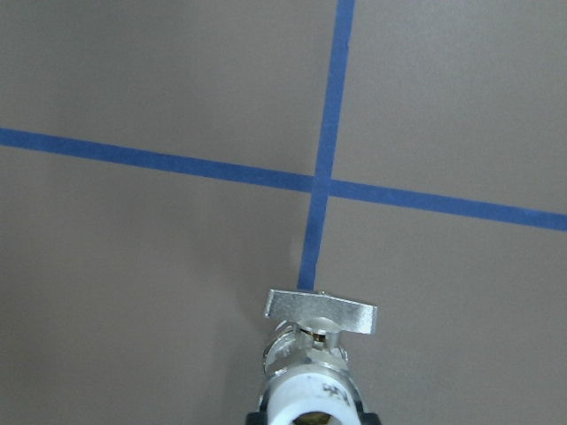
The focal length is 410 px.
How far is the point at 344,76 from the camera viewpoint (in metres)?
0.24

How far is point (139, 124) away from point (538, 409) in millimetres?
297

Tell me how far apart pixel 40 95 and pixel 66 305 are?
0.12 meters

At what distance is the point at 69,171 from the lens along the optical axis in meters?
0.24

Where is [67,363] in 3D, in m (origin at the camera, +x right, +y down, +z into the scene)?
(-0.128, 0.089, 0.244)

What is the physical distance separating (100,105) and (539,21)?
261 millimetres

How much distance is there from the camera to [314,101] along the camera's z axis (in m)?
0.24

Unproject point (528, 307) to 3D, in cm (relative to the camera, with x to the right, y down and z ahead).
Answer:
(14.9, 5.7, 24.9)

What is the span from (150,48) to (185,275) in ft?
0.44

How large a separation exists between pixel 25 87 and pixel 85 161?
2.15 inches

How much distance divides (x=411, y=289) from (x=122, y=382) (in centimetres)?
18.2

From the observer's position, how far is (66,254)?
9.49 inches

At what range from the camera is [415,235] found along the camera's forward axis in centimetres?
24.5

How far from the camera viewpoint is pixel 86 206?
240 millimetres

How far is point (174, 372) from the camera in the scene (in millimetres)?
246

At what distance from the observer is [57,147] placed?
238 mm

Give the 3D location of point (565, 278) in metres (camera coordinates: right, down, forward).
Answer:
(0.171, 0.039, 0.248)

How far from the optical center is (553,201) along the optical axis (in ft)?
0.81
